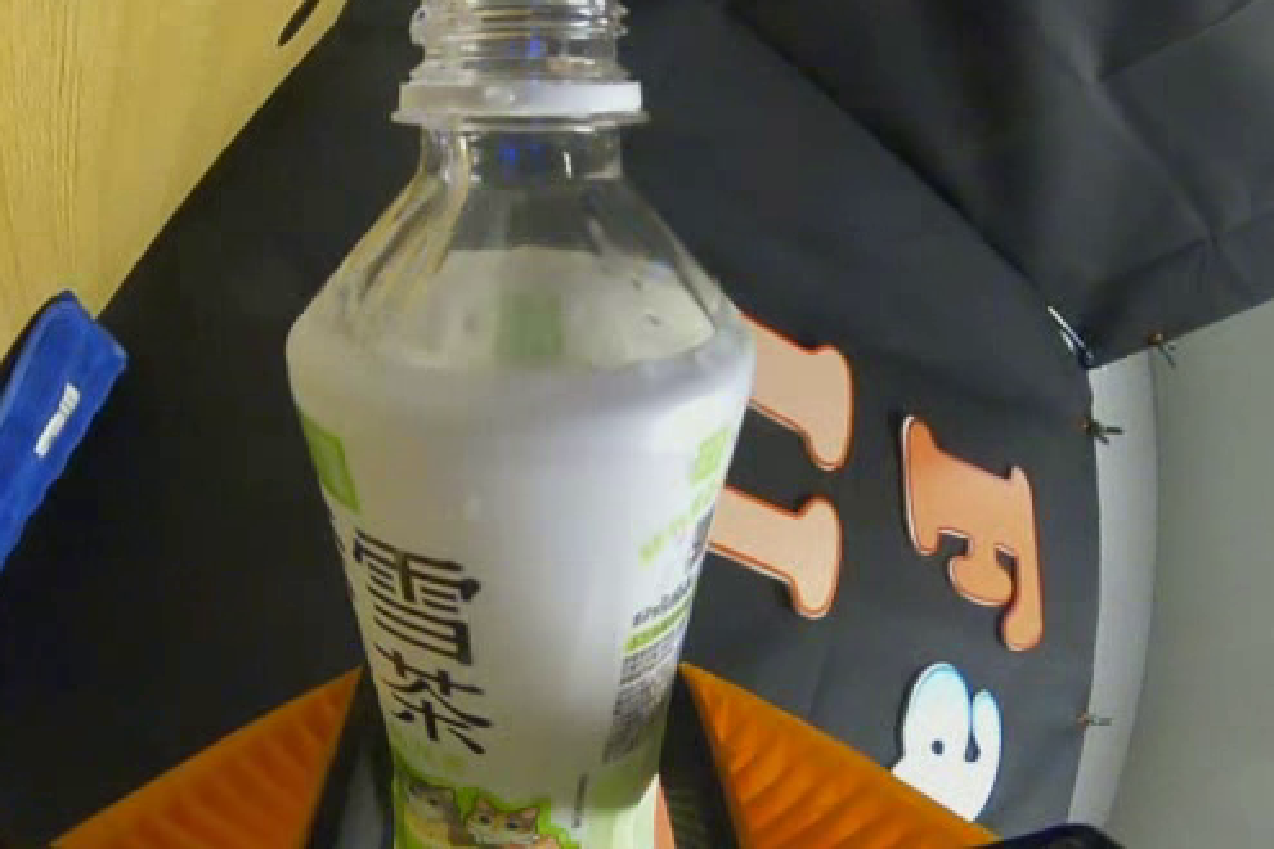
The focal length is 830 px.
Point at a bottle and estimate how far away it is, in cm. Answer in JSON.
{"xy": [516, 353], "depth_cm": 7.9}
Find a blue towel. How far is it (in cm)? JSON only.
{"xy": [68, 340], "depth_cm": 41.7}
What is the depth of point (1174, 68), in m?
0.873
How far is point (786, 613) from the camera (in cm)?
65.8
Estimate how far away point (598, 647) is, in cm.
9.0
